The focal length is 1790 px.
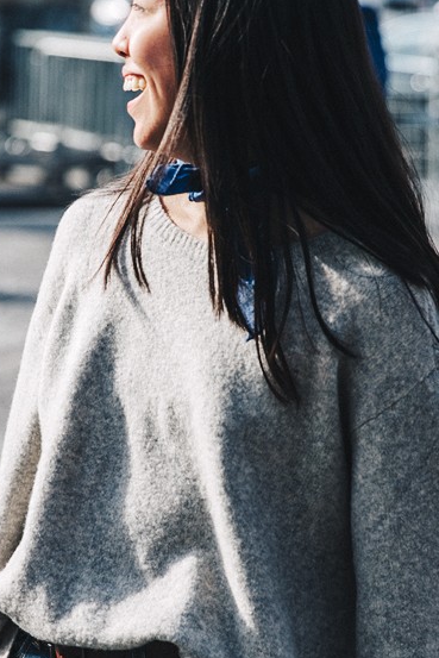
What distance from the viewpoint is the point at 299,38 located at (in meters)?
1.82

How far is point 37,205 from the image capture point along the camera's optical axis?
51.6 ft

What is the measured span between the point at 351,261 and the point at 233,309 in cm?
13

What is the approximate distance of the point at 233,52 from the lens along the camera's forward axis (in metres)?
1.81

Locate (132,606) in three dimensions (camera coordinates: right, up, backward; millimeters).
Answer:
(-88, -281, -1807)

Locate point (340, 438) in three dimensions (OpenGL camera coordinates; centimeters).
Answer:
(12, -11, -181)

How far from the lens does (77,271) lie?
1.95 m

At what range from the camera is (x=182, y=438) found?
1.83 metres

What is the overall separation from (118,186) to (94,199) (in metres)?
0.03

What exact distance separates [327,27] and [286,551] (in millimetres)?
533

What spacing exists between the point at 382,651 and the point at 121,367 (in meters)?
0.40

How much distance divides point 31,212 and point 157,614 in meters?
13.9

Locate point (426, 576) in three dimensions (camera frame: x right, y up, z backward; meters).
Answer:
(0.21, -0.25, -1.80)

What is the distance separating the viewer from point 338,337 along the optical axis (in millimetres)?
1771

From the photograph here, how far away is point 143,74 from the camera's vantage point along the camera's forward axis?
1.89 metres

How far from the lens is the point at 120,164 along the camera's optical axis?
15657mm

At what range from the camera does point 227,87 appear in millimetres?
1817

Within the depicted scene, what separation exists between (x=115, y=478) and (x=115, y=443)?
4 cm
